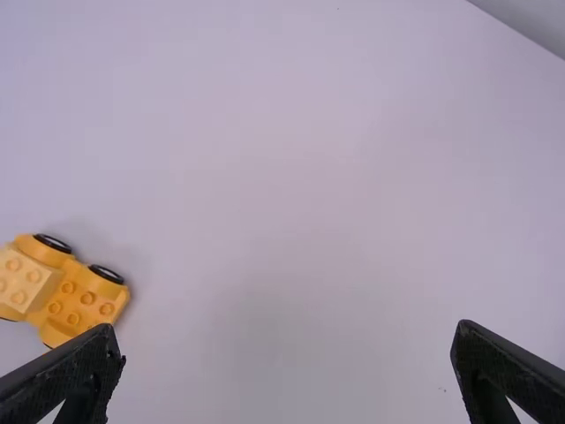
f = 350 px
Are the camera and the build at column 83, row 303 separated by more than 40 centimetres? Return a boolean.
false
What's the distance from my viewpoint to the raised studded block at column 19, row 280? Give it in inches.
Around 9.0 inches.
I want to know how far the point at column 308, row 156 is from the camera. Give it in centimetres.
Close to 30.5 centimetres.
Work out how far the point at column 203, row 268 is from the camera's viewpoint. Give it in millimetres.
It's roughly 279 millimetres from the lens.
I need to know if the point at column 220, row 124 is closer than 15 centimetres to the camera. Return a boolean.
false
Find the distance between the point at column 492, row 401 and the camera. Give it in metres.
0.081 metres or so.
